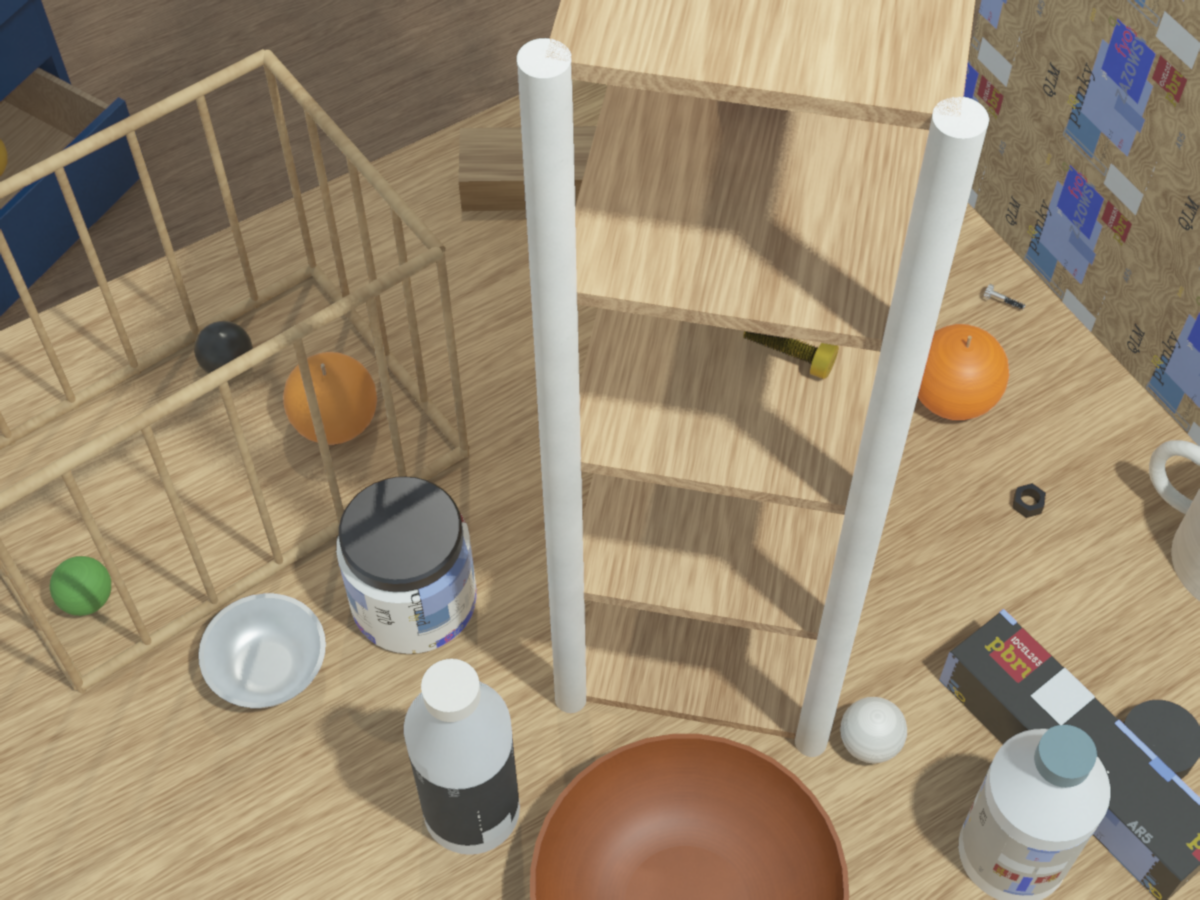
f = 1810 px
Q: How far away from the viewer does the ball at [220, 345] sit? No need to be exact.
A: 1226 millimetres.
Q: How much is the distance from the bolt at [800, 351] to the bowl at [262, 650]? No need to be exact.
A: 429 millimetres.
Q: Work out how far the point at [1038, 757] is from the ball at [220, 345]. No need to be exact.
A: 607 millimetres.
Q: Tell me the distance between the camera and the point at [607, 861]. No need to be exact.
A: 1064 millimetres.
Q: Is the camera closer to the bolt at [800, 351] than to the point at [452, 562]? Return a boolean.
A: True
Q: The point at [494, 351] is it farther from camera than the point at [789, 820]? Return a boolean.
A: True
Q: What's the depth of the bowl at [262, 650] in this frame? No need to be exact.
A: 1141 millimetres.
